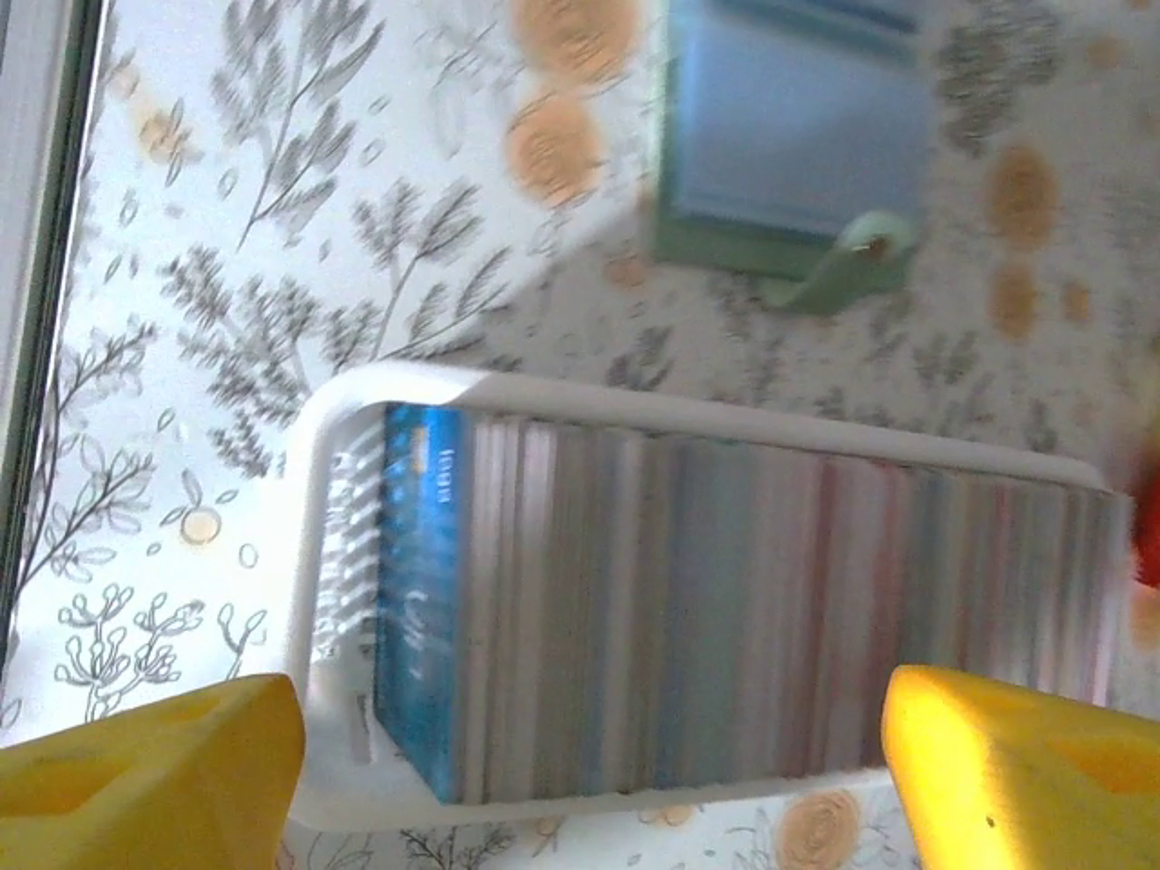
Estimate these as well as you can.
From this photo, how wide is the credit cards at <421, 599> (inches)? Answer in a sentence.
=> The physical width of the credit cards at <421, 599> comes out to 3.3 in.
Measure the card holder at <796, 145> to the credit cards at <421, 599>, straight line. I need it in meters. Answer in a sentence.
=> Measured in 3D, the distance from the card holder at <796, 145> to the credit cards at <421, 599> is 0.179 m.
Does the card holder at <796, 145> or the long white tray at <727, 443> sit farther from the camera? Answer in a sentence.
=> In terms of distance to the camera, between the card holder at <796, 145> and the long white tray at <727, 443> the larger belongs to the card holder.
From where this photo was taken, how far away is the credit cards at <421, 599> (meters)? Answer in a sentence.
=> From the viewpoint of this photo, the credit cards at <421, 599> is 0.163 m away.
